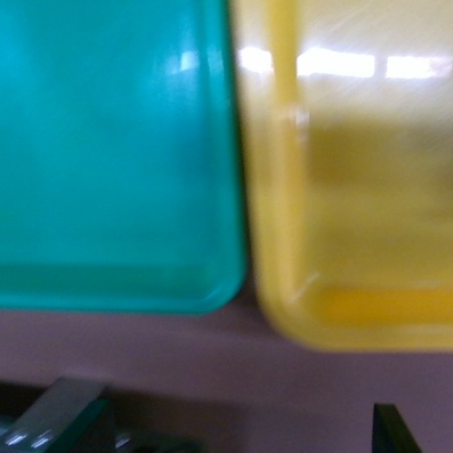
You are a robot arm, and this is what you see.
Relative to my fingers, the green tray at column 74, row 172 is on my left.
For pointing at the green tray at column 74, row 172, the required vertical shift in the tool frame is up.
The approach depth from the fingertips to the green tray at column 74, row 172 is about 101 mm.
